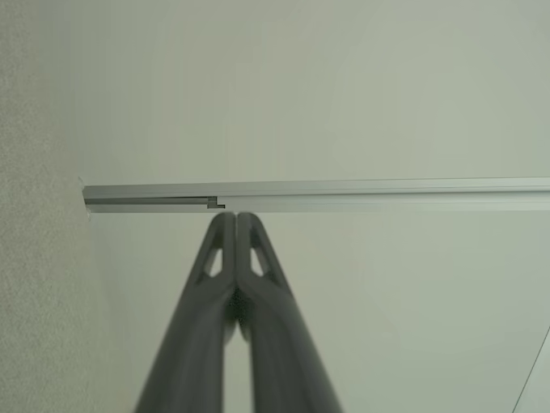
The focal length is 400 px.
[request] What depth does the camera see the spot at pixel [317, 10] at (cm)?
[reply] 55.1 cm
[request] need distance the spot at pixel [26, 190] to the spot at pixel [210, 85]
(in cm)
[reply] 36.4 cm
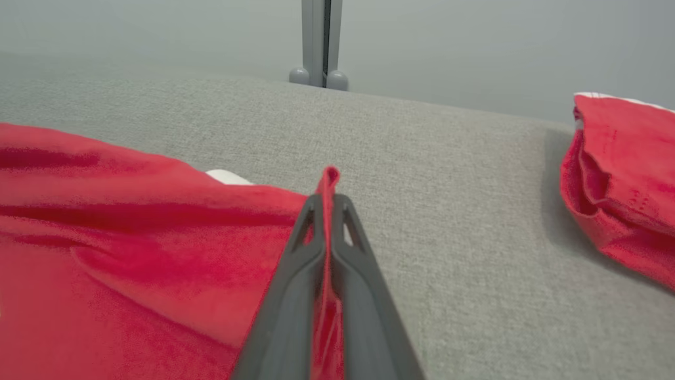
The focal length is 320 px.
[request] What depth does the camera see the spot at pixel [184, 23] at (cm)?
[reply] 56.5 cm
[request] need distance the spot at pixel [140, 108] to the spot at pixel [586, 346]
(in cm)
[reply] 31.4 cm
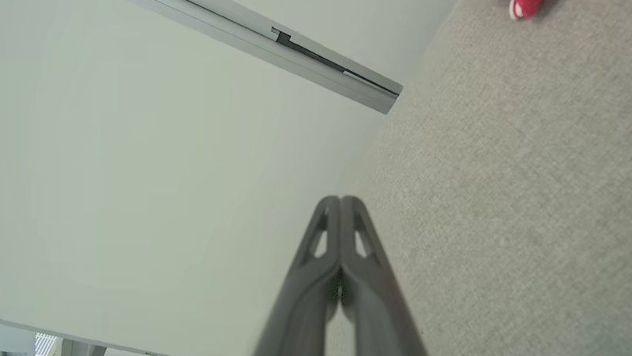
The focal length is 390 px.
[request] What depth does the camera see the spot at pixel [337, 134] at (cm)?
[reply] 76.2 cm
[request] need distance the spot at pixel [337, 134] to the spot at pixel [43, 83]
(in cm)
[reply] 53.5 cm
